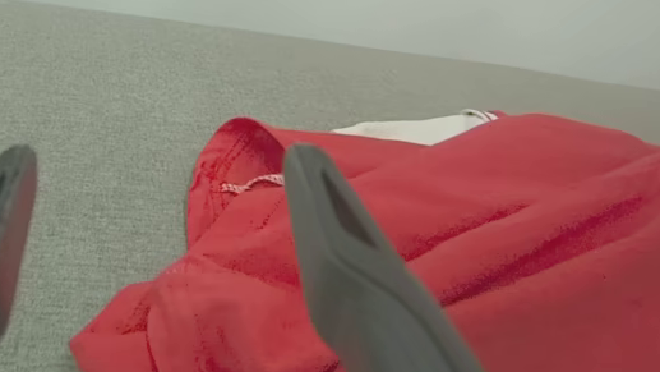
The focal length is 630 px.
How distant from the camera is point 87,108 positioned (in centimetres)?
31.3

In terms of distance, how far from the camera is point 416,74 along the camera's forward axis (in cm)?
49.6

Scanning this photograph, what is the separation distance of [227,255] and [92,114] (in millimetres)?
135

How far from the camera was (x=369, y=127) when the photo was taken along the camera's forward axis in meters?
0.377

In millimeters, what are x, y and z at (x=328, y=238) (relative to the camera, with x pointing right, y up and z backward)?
(0, -7, -93)

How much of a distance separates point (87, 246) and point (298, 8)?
499 millimetres

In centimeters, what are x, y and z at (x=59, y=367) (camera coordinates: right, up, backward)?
(-9.1, -6.3, -20.0)

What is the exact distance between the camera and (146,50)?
0.393 m

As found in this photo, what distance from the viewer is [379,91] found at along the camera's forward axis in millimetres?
441

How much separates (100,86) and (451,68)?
0.980ft

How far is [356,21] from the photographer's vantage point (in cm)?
71.2

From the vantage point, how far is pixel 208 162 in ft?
0.975

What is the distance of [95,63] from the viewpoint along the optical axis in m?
0.358

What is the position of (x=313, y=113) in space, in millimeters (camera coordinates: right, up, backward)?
(-10, 44, -382)

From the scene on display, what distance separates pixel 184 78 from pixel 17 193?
29.3cm

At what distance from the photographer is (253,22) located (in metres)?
0.675
